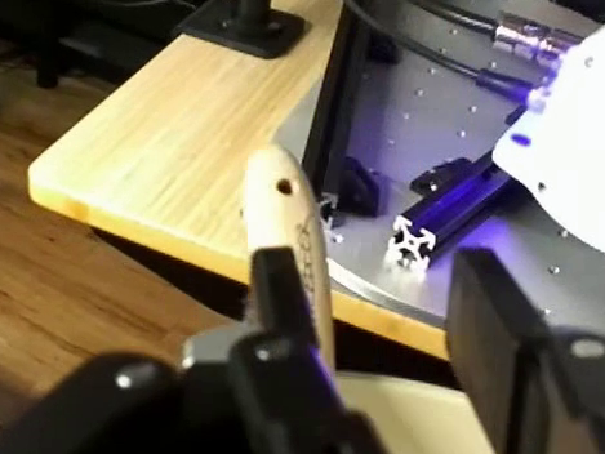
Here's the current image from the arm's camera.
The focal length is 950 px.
Input: Between the spot at pixel (45, 103) and the spot at pixel (256, 391), how far is it? Measure in m. No need to be exact. Just the number.
Output: 2.3
Input: Camera-to-spot at pixel (173, 294) range? Measure in m. No need to be exact. Just the number.
Output: 1.8
Input: How much further from the camera does the spot at pixel (83, 90) appear to be than the spot at pixel (256, 391)? Measure in m. No need to be exact. Just the number.
Output: 2.2
Input: Is the distance from the camera to the spot at pixel (102, 299) greater than the distance to the spot at pixel (85, 39)? Reply YES or NO.
Output: NO
Input: If you measured from the camera, would the spot at pixel (484, 93) or the spot at pixel (45, 103) be closer?
Output: spot at pixel (484, 93)
